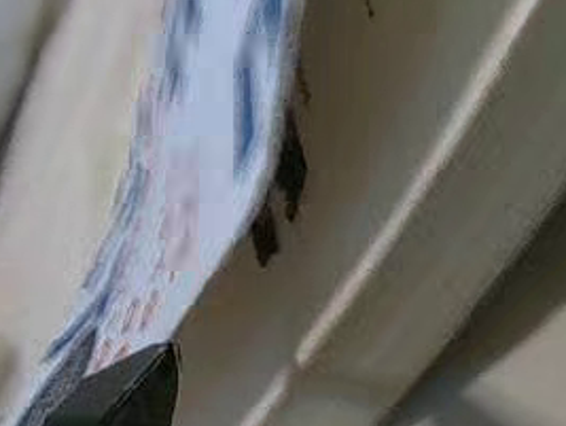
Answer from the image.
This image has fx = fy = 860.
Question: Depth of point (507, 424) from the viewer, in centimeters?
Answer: 12.4

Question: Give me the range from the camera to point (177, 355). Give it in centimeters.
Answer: 10.9

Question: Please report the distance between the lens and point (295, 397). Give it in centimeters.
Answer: 12.9

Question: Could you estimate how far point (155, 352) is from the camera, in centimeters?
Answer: 10.6

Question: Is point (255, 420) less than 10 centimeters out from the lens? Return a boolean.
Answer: False

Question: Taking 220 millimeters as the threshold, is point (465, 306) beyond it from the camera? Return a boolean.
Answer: False

